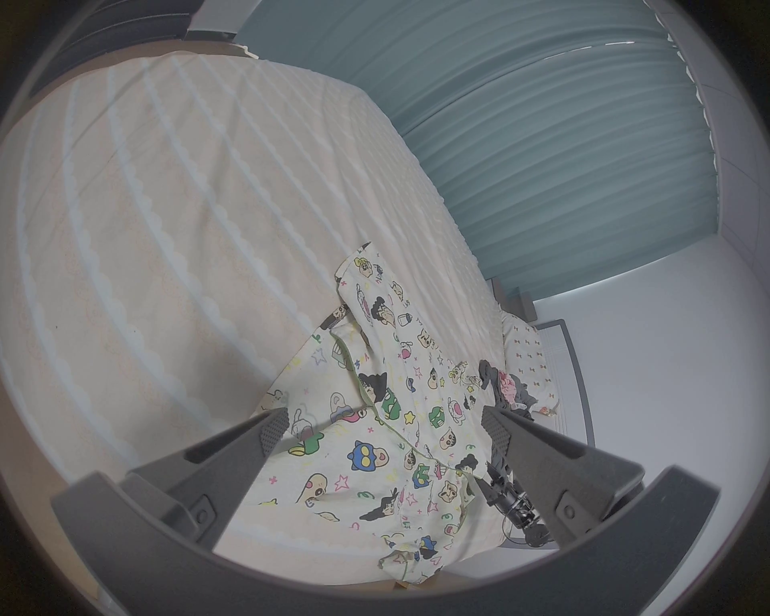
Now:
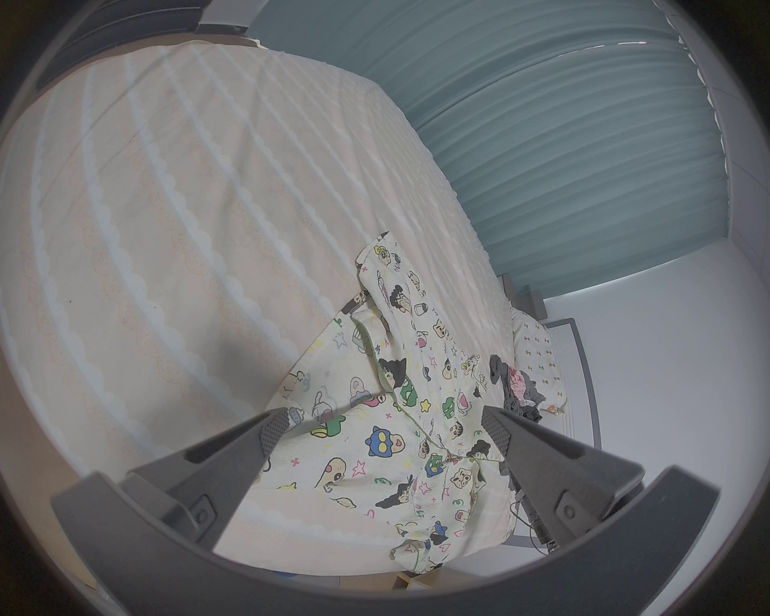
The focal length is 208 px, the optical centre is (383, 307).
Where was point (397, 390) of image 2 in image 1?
[378, 404]
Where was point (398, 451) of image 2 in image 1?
[382, 465]
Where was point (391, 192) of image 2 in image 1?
[373, 201]
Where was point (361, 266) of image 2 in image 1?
[340, 280]
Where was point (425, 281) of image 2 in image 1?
[409, 291]
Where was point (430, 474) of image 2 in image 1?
[417, 486]
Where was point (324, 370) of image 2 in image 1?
[303, 387]
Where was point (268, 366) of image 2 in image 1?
[246, 385]
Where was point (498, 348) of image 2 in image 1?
[487, 353]
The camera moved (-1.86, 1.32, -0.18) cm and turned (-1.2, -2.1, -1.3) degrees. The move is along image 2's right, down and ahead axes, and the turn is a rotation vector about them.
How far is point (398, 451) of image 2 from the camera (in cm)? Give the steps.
In image 1: (382, 465)
Lens distortion: too large to triangulate
Estimated depth ≈ 24.7 cm
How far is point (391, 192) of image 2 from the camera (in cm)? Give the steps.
In image 1: (373, 201)
Lens distortion: too large to triangulate
Estimated depth ≈ 45.9 cm
